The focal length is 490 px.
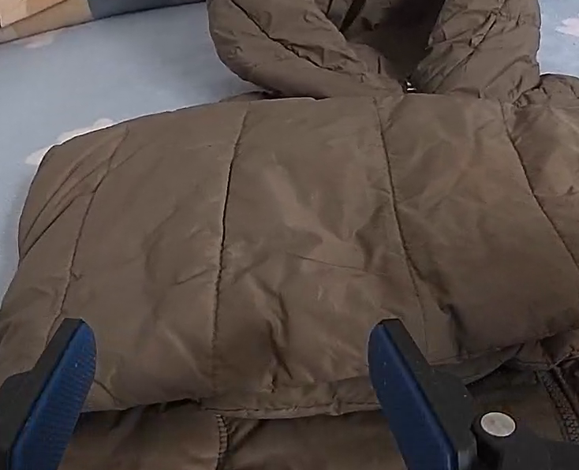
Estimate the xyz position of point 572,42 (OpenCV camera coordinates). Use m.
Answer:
(0.339, -0.214, 0.468)

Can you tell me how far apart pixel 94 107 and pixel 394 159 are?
303 millimetres

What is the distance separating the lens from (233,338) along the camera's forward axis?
16.0cm

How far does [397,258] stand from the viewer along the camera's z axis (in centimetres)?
17.8

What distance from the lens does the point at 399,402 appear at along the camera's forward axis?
9.6 centimetres

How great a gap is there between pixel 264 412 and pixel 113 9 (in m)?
0.55

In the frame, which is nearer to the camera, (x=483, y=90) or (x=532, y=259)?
(x=532, y=259)

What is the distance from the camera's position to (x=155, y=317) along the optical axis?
0.16m

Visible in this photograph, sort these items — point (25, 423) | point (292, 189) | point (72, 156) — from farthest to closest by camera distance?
point (72, 156) > point (292, 189) > point (25, 423)

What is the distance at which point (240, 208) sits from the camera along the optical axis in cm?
19.9

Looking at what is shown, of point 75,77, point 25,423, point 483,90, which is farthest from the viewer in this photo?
point 75,77

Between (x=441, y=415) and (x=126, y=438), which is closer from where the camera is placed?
(x=441, y=415)

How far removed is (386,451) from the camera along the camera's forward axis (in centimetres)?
16.5

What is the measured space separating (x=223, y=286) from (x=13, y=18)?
0.55 m

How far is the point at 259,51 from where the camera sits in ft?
1.14

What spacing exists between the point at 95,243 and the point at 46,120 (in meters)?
0.27

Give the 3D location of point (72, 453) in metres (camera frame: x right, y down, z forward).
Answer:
(-0.082, 0.087, 0.163)

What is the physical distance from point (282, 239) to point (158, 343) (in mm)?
61

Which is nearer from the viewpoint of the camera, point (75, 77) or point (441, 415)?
point (441, 415)

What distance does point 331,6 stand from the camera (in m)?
0.40

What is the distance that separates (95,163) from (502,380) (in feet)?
0.74

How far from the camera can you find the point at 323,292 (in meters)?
0.17

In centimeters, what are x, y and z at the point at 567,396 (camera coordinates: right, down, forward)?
(12.0, 7.0, 17.5)
